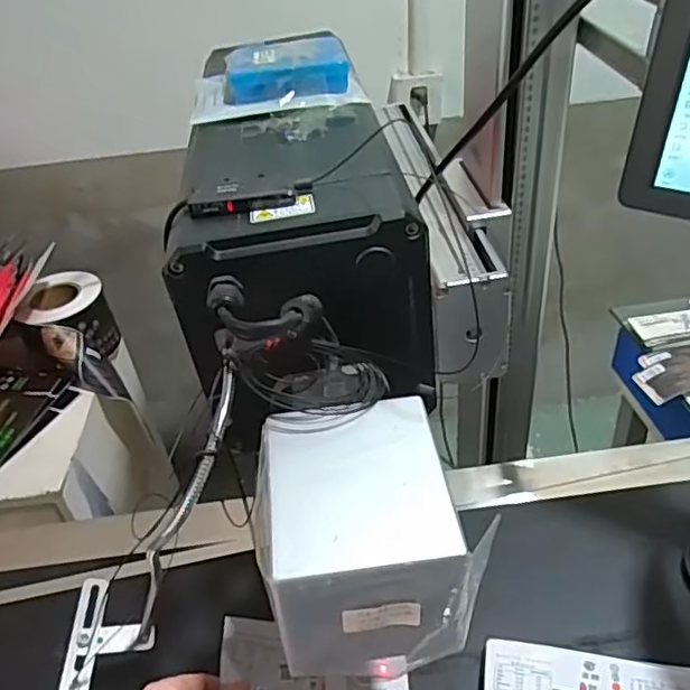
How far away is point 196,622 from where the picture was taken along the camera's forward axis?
22.02 inches

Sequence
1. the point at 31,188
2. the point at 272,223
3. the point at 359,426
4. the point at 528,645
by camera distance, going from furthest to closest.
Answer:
the point at 31,188, the point at 528,645, the point at 272,223, the point at 359,426

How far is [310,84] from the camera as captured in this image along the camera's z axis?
0.566 metres

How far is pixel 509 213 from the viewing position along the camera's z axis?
67.8 cm

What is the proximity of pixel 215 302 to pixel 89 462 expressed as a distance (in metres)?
0.676

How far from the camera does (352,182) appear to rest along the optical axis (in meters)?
0.447

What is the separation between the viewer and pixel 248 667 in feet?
1.709

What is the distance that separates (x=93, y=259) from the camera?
125.1 centimetres

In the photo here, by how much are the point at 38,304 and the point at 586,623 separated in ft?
3.070

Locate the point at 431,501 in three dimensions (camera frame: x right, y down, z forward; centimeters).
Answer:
(4.5, 8.1, 33.6)

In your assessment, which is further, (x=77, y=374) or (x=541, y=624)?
(x=77, y=374)

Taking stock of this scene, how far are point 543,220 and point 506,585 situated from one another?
0.375 metres

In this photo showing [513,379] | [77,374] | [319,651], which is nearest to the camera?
[319,651]

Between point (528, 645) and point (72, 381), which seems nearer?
point (528, 645)

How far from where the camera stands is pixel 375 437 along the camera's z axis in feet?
1.218

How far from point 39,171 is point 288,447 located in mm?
965

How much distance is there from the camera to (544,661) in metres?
0.497

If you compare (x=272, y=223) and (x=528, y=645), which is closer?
(x=272, y=223)

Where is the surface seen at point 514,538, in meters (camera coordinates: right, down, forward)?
(0.151, 0.171, 0.573)

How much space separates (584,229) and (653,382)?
604mm

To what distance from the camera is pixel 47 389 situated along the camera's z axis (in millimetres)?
1038

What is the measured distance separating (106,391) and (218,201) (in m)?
0.683

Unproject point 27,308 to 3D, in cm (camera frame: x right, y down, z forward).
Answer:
(-50.8, -5.8, 103.3)
